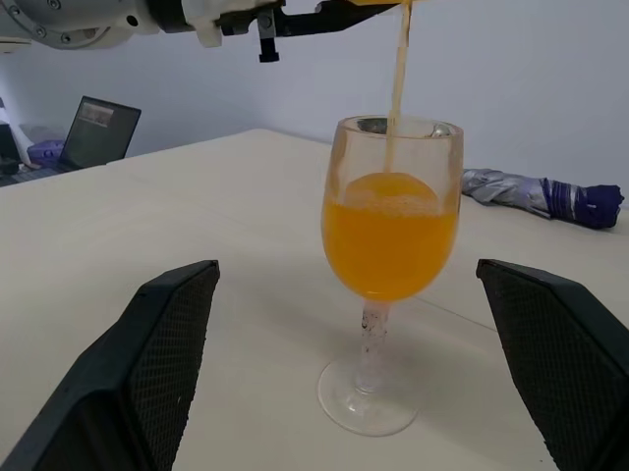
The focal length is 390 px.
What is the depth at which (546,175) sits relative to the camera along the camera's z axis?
0.592 m

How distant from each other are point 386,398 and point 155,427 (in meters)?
0.219

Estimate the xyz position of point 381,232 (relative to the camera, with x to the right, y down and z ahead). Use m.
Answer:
(0.033, -0.001, 0.182)

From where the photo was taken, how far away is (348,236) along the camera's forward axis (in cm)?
19.0

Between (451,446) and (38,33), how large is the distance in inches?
13.52

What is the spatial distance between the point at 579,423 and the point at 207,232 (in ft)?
1.420

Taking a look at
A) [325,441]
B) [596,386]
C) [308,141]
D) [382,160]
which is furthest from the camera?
[308,141]

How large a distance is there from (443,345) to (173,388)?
268mm

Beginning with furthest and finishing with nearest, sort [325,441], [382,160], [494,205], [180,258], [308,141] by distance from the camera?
[308,141] > [494,205] > [180,258] > [325,441] > [382,160]

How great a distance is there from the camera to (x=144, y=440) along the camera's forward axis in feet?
0.198

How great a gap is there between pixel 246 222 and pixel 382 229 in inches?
12.86

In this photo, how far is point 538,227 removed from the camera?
0.488 m

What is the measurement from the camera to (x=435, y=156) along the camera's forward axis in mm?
173

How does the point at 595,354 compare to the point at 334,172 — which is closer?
the point at 595,354

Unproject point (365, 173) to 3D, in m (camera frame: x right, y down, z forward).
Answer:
(0.025, -0.028, 0.179)

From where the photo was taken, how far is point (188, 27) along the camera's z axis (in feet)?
0.773

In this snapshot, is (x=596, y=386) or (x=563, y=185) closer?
(x=596, y=386)

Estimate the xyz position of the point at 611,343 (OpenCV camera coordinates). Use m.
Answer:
(0.048, 0.018, 0.062)

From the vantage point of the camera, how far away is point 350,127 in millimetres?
183

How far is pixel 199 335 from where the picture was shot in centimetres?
8.6

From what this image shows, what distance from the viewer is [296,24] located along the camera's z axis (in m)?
0.242

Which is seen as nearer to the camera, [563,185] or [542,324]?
[542,324]

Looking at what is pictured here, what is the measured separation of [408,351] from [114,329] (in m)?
0.261
